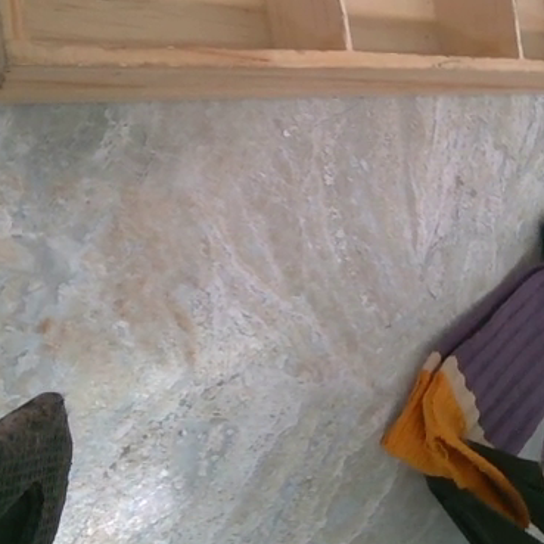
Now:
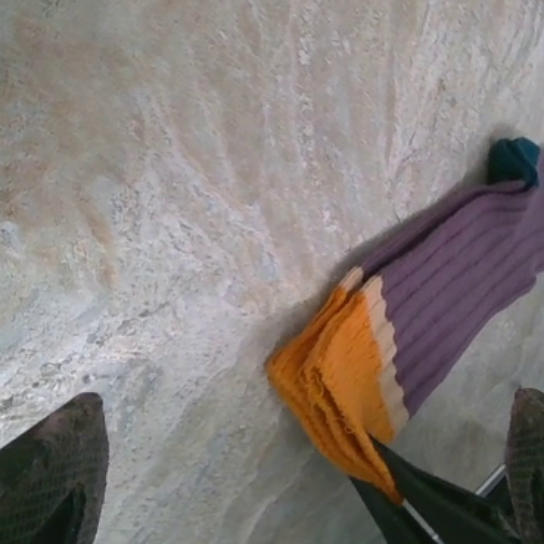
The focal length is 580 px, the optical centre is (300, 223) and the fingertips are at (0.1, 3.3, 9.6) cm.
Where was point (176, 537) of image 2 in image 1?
out of view
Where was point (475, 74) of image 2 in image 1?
[492, 167]
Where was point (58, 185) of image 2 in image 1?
[153, 293]
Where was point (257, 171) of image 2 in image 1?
[299, 269]
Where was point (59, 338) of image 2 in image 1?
[160, 402]
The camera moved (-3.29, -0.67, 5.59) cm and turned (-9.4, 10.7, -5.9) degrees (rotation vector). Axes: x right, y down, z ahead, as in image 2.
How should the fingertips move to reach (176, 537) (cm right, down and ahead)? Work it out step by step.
In image 1: out of view, so can't triangulate
Depth by eye: about 19.2 cm
Right of the camera = (x - centre x) * depth / focal length = (176 - 300) * 19.2 / 580 = -4.1 cm
Down from the camera = (y - centre y) * depth / focal length = (537 - 223) * 19.2 / 580 = 10.4 cm
Offset = (right, down, depth) - fingertips = (-4.1, 10.4, 19.2) - (0.1, 3.3, 9.6) = (-4.2, 7.1, 9.6) cm
If I closed now, would that point be between the fingertips? no
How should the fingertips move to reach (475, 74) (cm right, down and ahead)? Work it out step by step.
In image 1: (492, 167)
Lens distortion: small
Without the rotation = (492, 167) rotated by (9.4, -10.7, 5.9) degrees = (390, 88)
Disparity in x = 390 - 475 = -85 px
Pixels from centre = 390 - 300 = 90 px
Depth = (focal length * move right - pixels from centre * move ahead) / disparity = (580 * (-3.29) - 90 * 5.59) / (-85) = (-1908.2 - 503.1) / (-85) = -2411.3 / (-85) = 28.4 cm
Right of the camera = (x - centre x) * depth / focal length = (475 - 300) * 28.4 / 580 = 8.6 cm
Down from the camera = (y - centre y) * depth / focal length = (74 - 223) * 28.4 / 580 = -7.3 cm
Offset = (right, down, depth) - fingertips = (8.6, -7.3, 28.4) - (0.1, 3.3, 9.6) = (8.5, -10.6, 18.8) cm
If I closed now, would that point be between the fingertips? no
